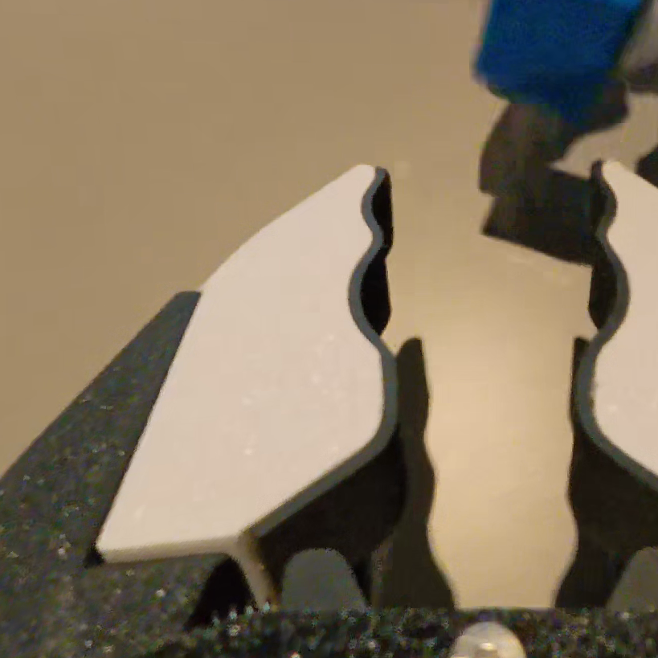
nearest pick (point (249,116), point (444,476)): point (444,476)
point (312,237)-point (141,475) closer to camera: point (141,475)
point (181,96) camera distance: 251mm
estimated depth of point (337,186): 119mm
